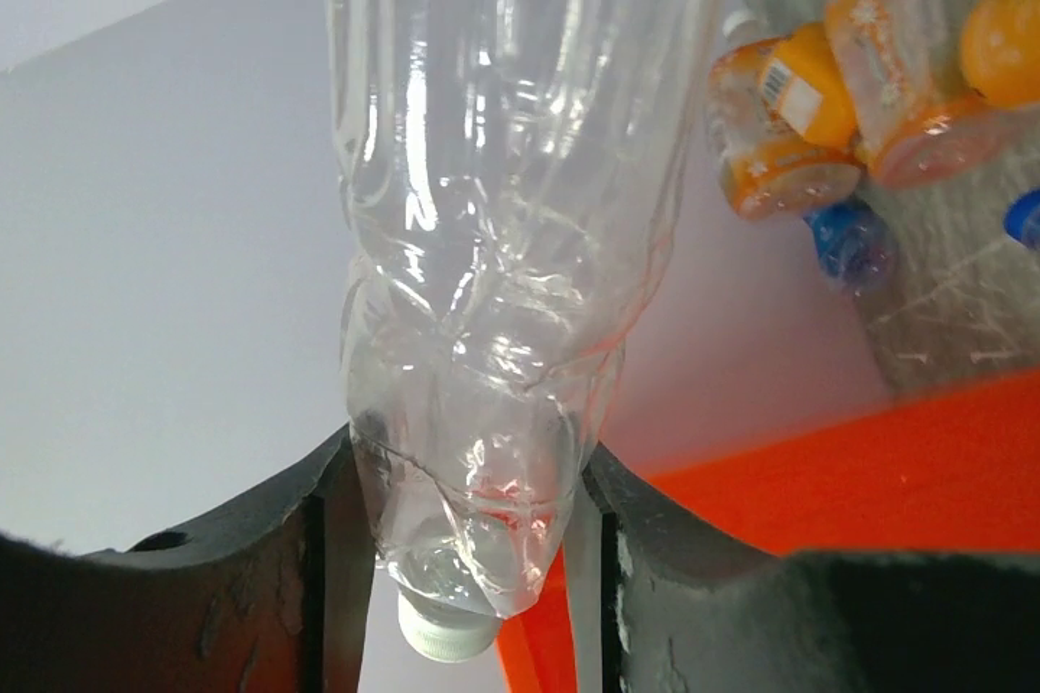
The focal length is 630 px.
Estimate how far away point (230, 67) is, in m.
0.726
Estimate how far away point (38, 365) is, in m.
0.732
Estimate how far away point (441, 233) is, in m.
0.088
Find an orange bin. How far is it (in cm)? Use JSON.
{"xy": [955, 472], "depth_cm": 35.0}
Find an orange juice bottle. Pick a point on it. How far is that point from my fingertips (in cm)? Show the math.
Where the fingertips would meet: pixel (475, 423), depth ≈ 14.9 cm
Orange juice bottle: pixel (785, 173), depth ≈ 49.4 cm
Forward = object depth − fingertip depth = 49.4 − 14.9 = 34.5 cm
Right of the fingertips ≈ 23.3 cm
Down from the fingertips ≈ -15.8 cm
Straight-line distance = √(forward² + right² + down²) = √(34.5² + 23.3² + (-15.8)²) = 44.5 cm
